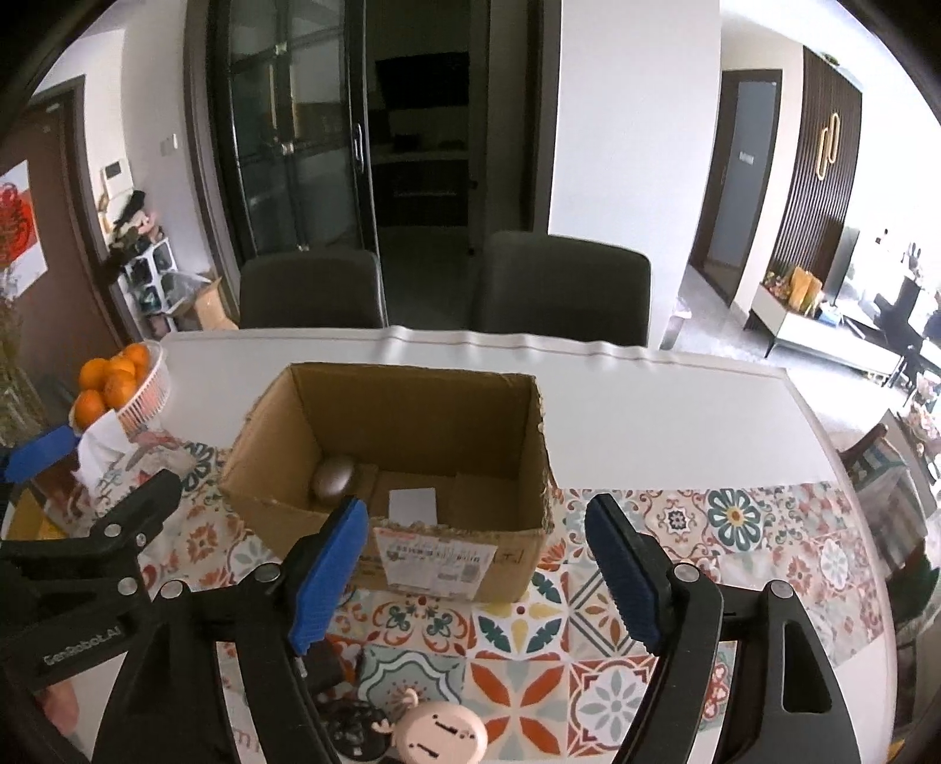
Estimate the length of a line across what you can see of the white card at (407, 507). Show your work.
True size ≈ 5.0 cm
Endpoints: (388, 508), (436, 506)
Size in pixels = √((436 - 388)² + (508 - 506)²) = 48 px
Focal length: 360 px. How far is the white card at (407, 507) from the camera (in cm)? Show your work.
Depth = focal length · true size / size in pixels = 360 · 5.0 / 48 = 37.5 cm
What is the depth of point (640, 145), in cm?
95.0
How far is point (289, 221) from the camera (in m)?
1.37
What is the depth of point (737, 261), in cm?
264.6
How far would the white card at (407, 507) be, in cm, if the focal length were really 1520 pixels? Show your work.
Depth = focal length · true size / size in pixels = 1520 · 5.0 / 48 = 158.3 cm
